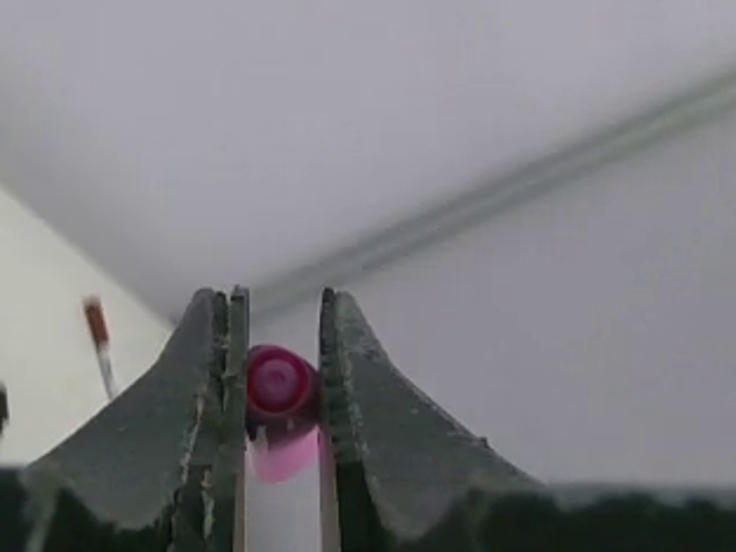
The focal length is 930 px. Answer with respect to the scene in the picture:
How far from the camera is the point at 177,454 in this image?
0.082 meters

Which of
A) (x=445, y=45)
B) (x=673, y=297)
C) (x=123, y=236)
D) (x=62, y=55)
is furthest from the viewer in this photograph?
(x=673, y=297)

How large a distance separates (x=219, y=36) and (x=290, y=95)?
99mm

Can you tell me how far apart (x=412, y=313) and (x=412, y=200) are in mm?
116

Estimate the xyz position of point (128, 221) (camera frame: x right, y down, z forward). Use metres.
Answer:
(-0.216, -0.049, 0.815)

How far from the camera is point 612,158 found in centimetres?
96.6

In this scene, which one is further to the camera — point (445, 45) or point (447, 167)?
point (447, 167)

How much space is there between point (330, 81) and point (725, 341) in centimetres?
43.1

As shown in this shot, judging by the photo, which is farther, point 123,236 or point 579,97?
point 579,97

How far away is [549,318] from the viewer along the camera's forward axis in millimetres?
921

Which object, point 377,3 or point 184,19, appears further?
point 377,3

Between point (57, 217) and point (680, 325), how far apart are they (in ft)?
1.879

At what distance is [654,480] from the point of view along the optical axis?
839 mm

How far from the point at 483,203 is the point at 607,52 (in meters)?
0.201

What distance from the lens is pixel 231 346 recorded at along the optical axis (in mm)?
115

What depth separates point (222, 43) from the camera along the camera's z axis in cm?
67.9

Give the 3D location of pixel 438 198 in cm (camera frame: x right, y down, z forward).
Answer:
(7.3, -8.3, 97.6)

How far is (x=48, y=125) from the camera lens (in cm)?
67.9

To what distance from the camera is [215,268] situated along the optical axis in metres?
0.932

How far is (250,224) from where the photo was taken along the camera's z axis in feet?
2.927

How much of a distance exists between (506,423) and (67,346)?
42.3cm

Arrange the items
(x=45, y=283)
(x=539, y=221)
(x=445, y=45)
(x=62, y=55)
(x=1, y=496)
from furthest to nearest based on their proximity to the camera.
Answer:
1. (x=539, y=221)
2. (x=445, y=45)
3. (x=45, y=283)
4. (x=62, y=55)
5. (x=1, y=496)

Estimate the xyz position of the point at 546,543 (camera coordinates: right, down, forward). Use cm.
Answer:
(0.6, 0.9, 3.4)
